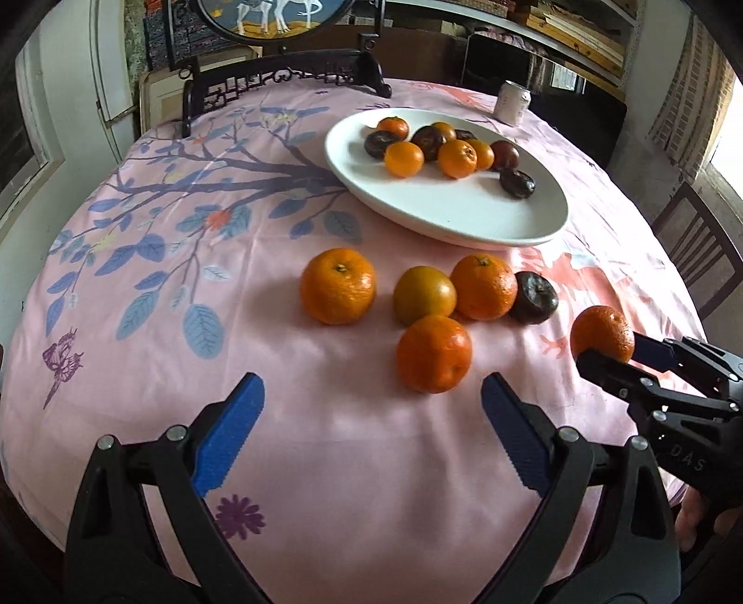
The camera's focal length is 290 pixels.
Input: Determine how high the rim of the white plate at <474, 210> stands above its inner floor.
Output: 3 cm
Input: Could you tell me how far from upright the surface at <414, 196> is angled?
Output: 88 deg
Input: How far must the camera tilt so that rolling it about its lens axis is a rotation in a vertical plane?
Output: 56 deg
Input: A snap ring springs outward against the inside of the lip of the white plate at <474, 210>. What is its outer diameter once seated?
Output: 24 cm
